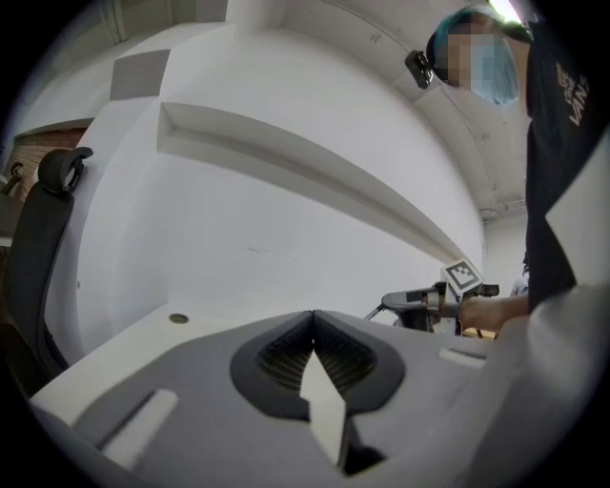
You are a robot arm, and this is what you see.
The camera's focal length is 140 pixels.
The photo places the spot at pixel 330,296 at a depth of 25 inches.
The camera is separated from the spot at pixel 297,293 by 23 inches.
The distance from the camera to the spot at pixel 328,156 is 21 inches.
As far as I can tell, the spot at pixel 409,271 is 34 inches from the camera.
